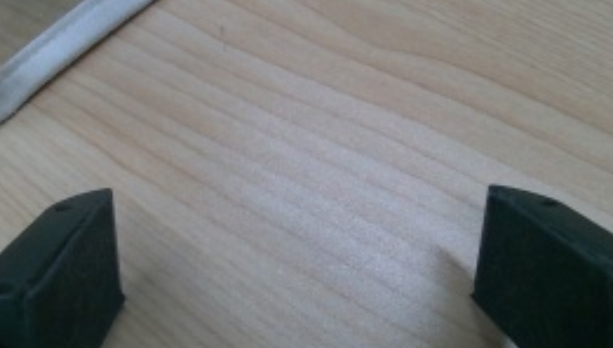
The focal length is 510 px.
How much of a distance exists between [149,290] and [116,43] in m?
0.07

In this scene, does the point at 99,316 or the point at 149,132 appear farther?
the point at 149,132

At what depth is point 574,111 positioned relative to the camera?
0.458 ft

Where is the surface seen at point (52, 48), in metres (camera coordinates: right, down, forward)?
(-0.069, -0.034, 0.134)

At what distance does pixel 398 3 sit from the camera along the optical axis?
155mm

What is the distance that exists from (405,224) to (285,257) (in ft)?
0.09

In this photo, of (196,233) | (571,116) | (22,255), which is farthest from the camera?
(571,116)

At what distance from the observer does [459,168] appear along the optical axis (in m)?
0.13

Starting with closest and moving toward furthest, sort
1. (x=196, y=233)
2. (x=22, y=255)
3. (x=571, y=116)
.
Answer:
(x=22, y=255), (x=196, y=233), (x=571, y=116)

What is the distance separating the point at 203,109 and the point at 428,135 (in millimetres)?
58

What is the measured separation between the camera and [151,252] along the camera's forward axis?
0.363 feet

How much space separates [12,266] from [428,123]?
0.10 meters

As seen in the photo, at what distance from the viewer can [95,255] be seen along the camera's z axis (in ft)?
0.25

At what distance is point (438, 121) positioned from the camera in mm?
134

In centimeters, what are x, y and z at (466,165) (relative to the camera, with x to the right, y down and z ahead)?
(3.8, -0.2, 12.8)

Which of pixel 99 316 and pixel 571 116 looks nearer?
pixel 99 316

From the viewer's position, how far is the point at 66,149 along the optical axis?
0.12 meters

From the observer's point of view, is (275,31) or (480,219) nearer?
(480,219)

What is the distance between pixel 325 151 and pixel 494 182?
0.04 meters

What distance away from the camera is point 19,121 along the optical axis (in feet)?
0.41

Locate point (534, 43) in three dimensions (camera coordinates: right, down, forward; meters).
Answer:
(0.064, -0.037, 0.151)

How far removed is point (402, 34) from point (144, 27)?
74 millimetres

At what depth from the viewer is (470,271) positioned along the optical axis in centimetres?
11.6
